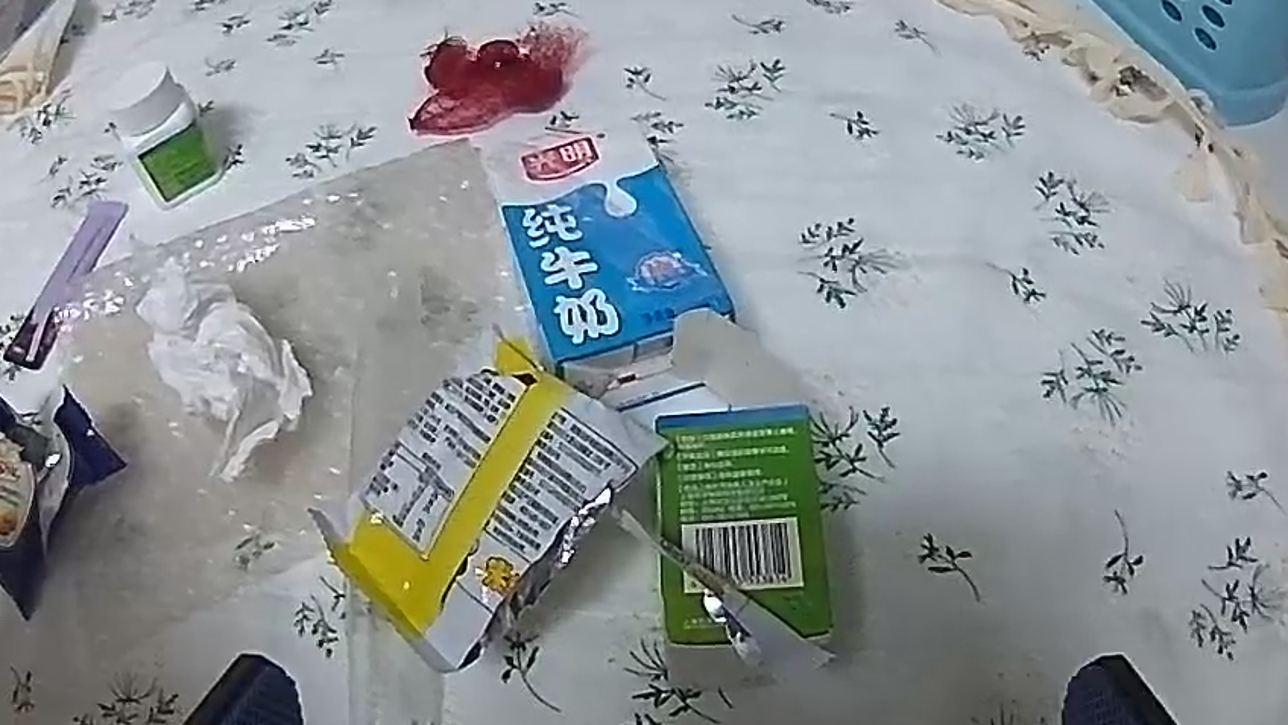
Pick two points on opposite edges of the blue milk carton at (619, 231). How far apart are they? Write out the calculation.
Actual size ≈ 6.6 cm
Edge pixels: (523, 280), (680, 201)
Size in pixels = √((680 − 523)² + (280 − 201)²) = 176 px
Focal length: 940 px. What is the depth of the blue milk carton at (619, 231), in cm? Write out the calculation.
Depth = focal length × actual size ÷ size in pixels = 940 × 6.6 ÷ 176 = 35.2 cm
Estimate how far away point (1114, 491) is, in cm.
31.5
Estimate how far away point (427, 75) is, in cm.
44.2
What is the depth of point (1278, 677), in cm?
27.3
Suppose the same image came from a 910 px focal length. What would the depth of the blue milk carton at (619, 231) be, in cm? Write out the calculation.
Depth = focal length × actual size ÷ size in pixels = 910 × 6.6 ÷ 176 = 34.1 cm
